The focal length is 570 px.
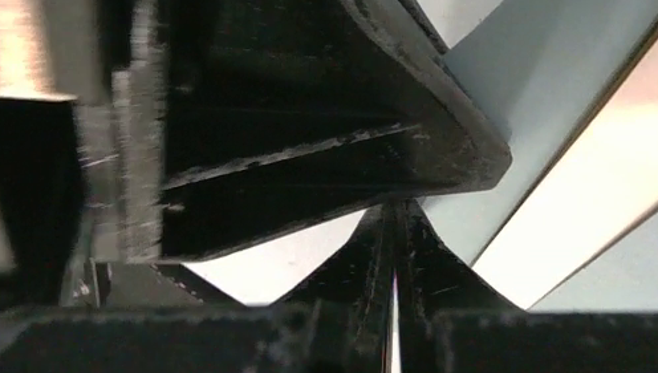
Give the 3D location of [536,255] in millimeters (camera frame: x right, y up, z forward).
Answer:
(70, -23, 189)

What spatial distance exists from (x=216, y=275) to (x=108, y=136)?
0.24 m

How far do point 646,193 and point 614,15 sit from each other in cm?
5.2

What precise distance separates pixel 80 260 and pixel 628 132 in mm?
135

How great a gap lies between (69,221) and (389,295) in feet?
0.16

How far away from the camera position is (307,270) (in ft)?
0.87

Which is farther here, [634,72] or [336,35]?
[634,72]

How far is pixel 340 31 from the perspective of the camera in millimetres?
86

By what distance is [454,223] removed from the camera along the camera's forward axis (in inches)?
8.06

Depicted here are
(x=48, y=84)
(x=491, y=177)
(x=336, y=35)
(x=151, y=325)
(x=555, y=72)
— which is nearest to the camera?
(x=151, y=325)

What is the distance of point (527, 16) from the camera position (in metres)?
0.15

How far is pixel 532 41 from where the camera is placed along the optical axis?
15.6 cm

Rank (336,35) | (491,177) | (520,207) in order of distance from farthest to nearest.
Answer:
(520,207) > (491,177) > (336,35)

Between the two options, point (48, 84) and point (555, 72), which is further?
point (555, 72)

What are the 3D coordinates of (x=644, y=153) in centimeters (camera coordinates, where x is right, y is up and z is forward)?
(8.7, 0.9, 14.9)

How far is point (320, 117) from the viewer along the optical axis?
102 millimetres

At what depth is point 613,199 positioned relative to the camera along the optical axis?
162 mm

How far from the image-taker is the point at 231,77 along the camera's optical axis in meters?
0.09

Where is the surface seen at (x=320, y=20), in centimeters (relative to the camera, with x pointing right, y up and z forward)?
(-0.1, 2.4, 8.3)

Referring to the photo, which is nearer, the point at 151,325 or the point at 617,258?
the point at 151,325

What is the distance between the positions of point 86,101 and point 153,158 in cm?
2.0

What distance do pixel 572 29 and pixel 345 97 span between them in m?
0.09

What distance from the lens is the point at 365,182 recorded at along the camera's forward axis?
0.12 m
